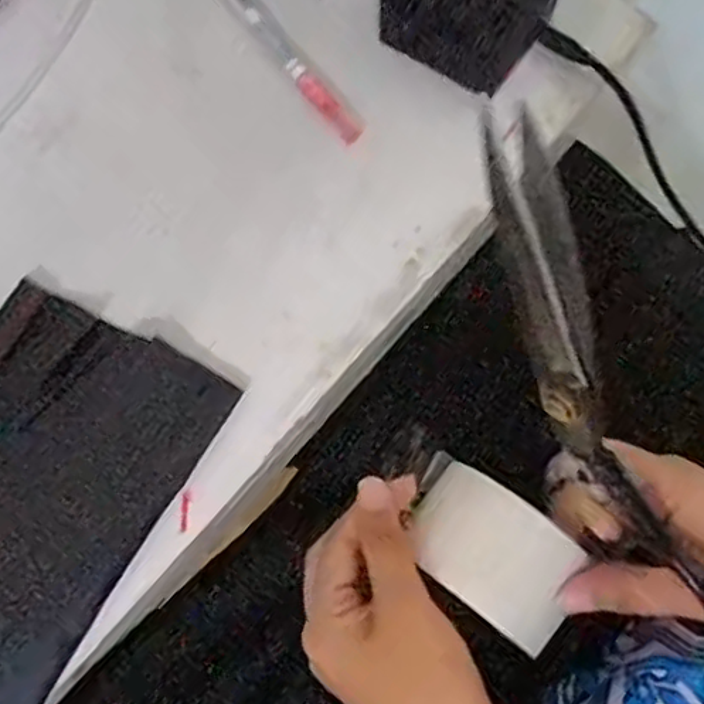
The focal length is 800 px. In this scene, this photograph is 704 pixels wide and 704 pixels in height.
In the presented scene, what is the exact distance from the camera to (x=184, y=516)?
0.385 meters

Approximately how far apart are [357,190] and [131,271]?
0.128 meters

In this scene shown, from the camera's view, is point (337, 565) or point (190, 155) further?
point (190, 155)

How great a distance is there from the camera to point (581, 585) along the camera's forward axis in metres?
0.329

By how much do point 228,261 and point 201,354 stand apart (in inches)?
2.20

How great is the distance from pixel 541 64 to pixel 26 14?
29.2 centimetres

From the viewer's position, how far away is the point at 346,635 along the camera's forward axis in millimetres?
315

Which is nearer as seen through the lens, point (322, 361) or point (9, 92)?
point (322, 361)

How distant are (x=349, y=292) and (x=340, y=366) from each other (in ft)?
0.133

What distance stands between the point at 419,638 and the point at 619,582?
0.277ft

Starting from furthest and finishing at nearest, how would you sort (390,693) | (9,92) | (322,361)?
(9,92), (322,361), (390,693)

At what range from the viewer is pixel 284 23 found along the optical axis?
46.5 centimetres

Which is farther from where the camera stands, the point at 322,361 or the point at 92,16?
the point at 92,16

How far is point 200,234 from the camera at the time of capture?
0.435 meters

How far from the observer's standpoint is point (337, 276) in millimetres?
421

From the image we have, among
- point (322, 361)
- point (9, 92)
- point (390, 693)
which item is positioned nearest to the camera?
point (390, 693)

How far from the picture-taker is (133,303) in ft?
1.372

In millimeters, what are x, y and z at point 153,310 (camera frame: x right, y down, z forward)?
(-103, -21, 417)

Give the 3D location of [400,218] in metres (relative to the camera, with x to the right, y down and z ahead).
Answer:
(0.025, -0.070, 0.425)

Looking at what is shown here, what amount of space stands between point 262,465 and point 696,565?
19.7cm

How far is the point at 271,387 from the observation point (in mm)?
401

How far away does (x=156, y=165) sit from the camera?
44.5 cm

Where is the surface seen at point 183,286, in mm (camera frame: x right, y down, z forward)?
(-89, -34, 423)
